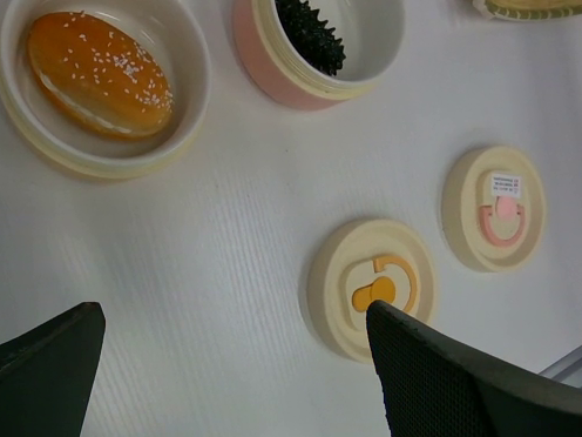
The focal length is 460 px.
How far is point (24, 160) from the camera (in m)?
0.270
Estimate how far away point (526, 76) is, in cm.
44.6
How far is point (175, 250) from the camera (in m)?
0.308
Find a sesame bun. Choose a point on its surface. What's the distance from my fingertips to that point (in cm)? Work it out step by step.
Where the fingertips would meet: pixel (230, 313), depth: about 14.9 cm
Sesame bun: pixel (93, 71), depth: about 23.0 cm
Forward = object depth - fingertip depth = 23.0 - 14.9 = 8.1 cm
Right of the fingertips: about -6.9 cm
Down from the fingertips: about -11.1 cm
Straight-line distance = sqrt(forward^2 + right^2 + down^2) = sqrt(8.1^2 + (-6.9)^2 + (-11.1)^2) = 15.4 cm
